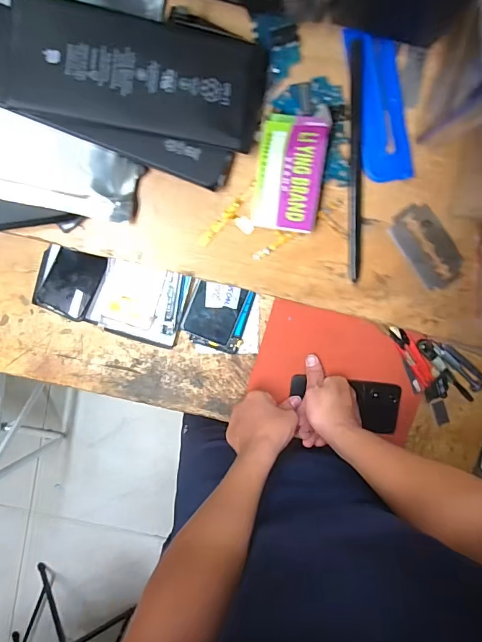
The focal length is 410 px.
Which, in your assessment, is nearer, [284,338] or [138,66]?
[138,66]

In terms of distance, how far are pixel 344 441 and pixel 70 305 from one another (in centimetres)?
41.2

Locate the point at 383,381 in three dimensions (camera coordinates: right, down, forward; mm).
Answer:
(209, 89, 603)

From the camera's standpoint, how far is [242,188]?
0.623 feet

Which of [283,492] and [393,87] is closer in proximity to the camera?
[393,87]

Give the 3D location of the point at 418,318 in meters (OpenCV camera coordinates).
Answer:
(0.087, -0.001, 0.202)

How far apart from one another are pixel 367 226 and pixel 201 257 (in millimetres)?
81

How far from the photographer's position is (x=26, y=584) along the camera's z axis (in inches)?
55.20

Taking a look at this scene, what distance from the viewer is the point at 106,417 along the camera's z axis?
1.367m

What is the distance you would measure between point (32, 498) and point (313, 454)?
1247mm

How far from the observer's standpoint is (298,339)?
23.63 inches

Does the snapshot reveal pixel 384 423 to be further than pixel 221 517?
Yes

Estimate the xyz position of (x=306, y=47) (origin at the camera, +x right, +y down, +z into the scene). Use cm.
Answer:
(2.9, -12.1, 18.0)

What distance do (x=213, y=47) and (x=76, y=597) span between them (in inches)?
69.96

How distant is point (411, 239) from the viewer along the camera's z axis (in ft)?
0.640

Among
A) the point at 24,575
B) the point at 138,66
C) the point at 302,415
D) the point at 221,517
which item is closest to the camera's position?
the point at 138,66

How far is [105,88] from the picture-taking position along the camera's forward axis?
16.3 centimetres

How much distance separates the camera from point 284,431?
1.746 feet

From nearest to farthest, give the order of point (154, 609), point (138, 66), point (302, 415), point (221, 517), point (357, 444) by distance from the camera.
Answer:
point (138, 66) → point (154, 609) → point (221, 517) → point (357, 444) → point (302, 415)

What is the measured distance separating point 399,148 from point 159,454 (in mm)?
1322

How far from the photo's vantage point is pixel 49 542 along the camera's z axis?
1426 millimetres

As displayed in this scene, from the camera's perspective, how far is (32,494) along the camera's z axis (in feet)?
4.601

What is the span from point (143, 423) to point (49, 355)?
0.809 meters
